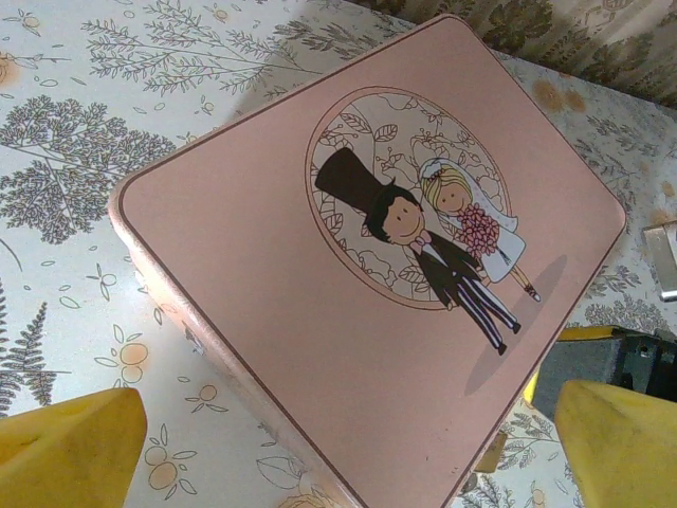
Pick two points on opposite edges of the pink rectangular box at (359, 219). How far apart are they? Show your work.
Actual span ~ 17.3 cm
Endpoints: (264, 108), (514, 400)
Span in the image = sqrt((514 - 264)**2 + (400 - 108)**2) = 384 px
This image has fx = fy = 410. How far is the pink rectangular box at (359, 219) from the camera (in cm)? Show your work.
Depth = focal length * actual span / span in the image = 410 * 17.3 / 384 = 18.5 cm
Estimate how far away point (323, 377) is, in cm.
15.8
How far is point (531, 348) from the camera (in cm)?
19.9
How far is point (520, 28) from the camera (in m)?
0.409
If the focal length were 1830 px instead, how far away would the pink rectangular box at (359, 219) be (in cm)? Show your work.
Depth = focal length * actual span / span in the image = 1830 * 17.3 / 384 = 82.4 cm
